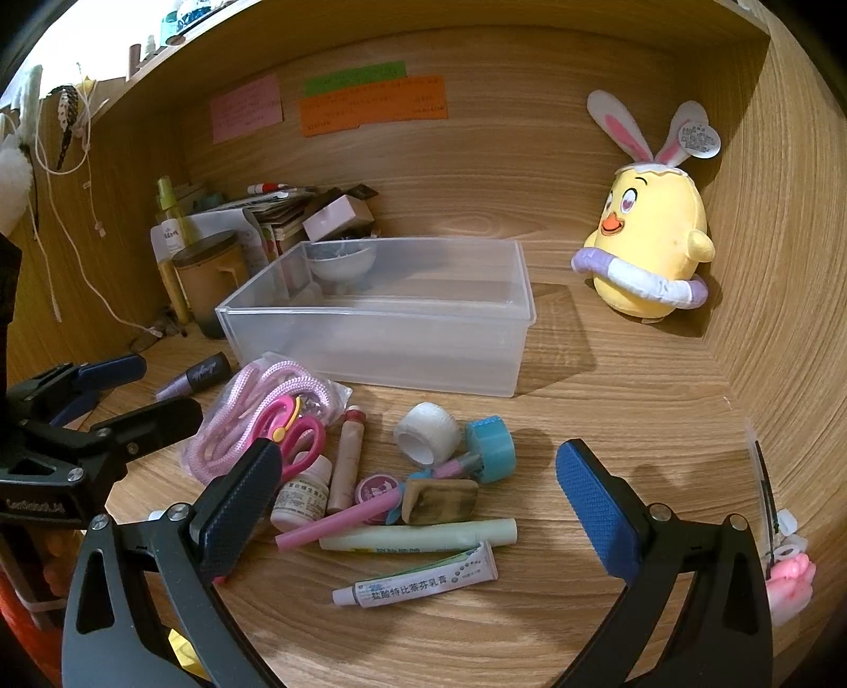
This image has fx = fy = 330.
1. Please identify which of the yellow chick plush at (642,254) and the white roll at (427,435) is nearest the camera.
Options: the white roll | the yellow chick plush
the white roll
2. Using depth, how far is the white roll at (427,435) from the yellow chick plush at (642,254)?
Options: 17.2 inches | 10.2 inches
10.2 inches
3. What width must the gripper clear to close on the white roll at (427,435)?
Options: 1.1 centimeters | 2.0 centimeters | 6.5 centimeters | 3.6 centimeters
3.6 centimeters
